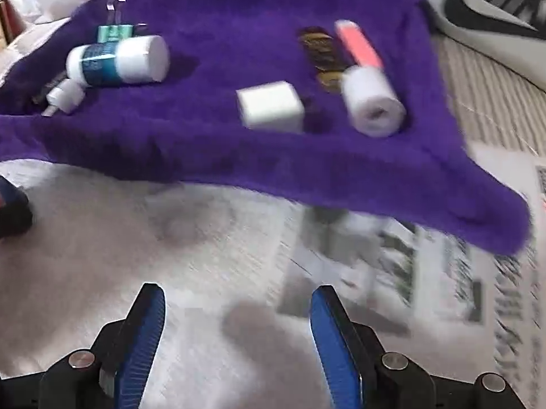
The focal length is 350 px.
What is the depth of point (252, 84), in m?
0.23
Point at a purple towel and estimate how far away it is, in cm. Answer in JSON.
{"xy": [225, 153], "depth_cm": 16.6}
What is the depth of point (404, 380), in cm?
6.7
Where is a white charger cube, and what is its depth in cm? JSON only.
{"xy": [269, 105], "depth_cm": 17.8}
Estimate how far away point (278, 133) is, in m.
0.15
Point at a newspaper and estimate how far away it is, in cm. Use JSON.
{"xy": [208, 385], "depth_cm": 13.0}
